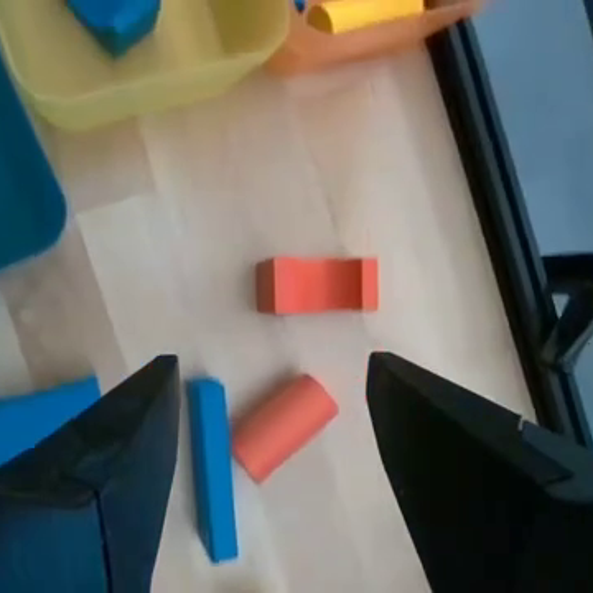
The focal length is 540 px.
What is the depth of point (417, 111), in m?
0.34
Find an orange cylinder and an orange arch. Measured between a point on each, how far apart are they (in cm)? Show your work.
Orange cylinder: pixel (280, 424), depth: about 28.4 cm
Orange arch: pixel (315, 284), depth: about 30.1 cm
Difference across the image: about 7.7 cm
Depth difference = 30.1 - 28.4 = 1.7 cm
Distance = sqrt(difference across the image^2 + depth difference^2) = sqrt(7.7^2 + 1.7^2) = 7.9 cm
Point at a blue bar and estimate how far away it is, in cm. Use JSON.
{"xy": [211, 470], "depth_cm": 27.1}
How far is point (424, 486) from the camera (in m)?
0.08
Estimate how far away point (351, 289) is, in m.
0.30
